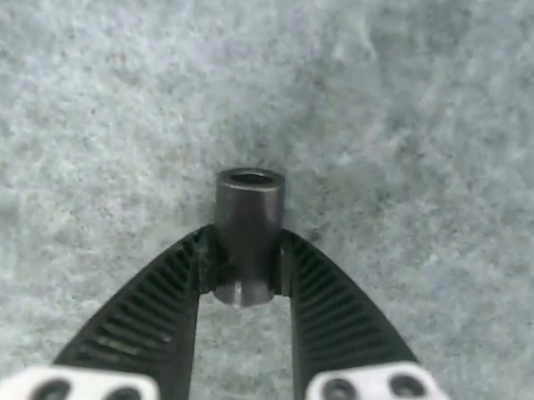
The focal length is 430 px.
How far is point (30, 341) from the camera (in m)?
0.14
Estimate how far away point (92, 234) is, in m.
0.13
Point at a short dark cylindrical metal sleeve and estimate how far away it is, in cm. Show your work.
Pixel: (250, 196)
Endpoints: (241, 306), (252, 168)
Size in pixels = sqrt((252 - 241)**2 + (306 - 168)**2) = 138 px
True size ~ 3.8 cm
Distance = focal length * true size / size in pixels = 430 * 3.8 / 138 = 11.8 cm
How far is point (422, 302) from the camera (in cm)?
13.5
